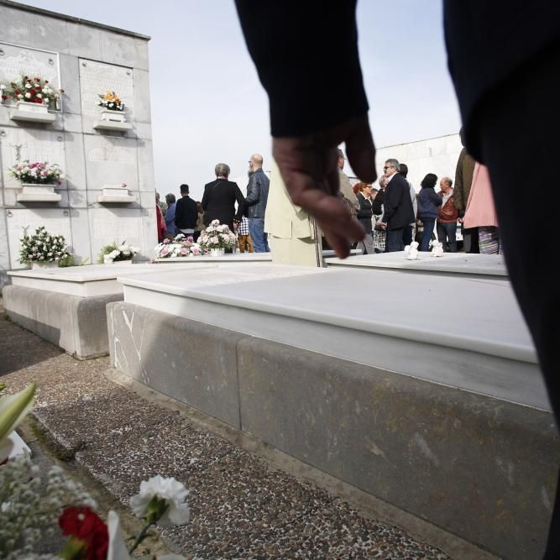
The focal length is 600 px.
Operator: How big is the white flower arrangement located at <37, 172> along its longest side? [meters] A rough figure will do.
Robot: 0.5 metres
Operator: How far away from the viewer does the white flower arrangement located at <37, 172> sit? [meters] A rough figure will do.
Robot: 4.9 metres
